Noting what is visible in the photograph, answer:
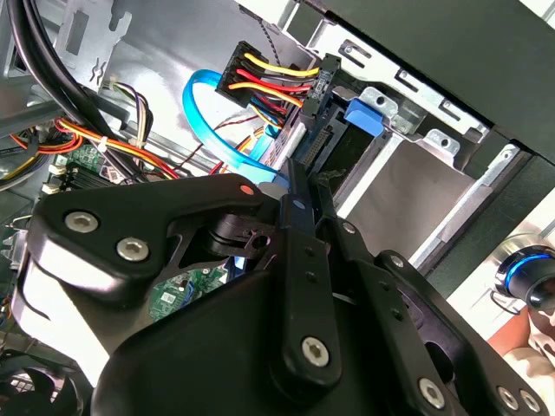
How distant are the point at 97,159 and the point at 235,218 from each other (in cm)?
24.2

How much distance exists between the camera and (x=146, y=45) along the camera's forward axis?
0.274m

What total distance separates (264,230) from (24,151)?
267 mm

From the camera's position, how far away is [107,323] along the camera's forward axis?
0.067 m

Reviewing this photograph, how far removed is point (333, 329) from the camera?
2.76 inches

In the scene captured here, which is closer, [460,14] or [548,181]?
[460,14]

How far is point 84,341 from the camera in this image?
2.64 inches

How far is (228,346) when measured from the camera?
0.214 feet

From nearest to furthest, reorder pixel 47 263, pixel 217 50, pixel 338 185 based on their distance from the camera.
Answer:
pixel 47 263
pixel 338 185
pixel 217 50

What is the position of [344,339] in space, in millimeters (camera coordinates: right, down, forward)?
(16, 31, 79)

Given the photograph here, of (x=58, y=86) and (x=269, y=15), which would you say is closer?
(x=269, y=15)

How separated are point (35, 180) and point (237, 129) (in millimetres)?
192

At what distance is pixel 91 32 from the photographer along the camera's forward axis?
21.7 centimetres

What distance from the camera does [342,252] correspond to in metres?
0.107

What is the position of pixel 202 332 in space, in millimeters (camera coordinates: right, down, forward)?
(-14, 24, 66)

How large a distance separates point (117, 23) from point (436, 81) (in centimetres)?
19.6

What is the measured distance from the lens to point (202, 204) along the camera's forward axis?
0.307 ft

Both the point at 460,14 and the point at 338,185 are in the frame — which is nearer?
the point at 460,14

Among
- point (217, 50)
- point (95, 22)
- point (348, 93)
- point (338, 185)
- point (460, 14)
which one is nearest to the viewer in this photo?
point (460, 14)

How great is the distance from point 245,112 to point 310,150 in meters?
0.154

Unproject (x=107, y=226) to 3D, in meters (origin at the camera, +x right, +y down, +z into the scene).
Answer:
(-0.036, 0.004, 0.072)

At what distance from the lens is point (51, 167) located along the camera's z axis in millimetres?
279

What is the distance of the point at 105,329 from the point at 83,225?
0.070 feet
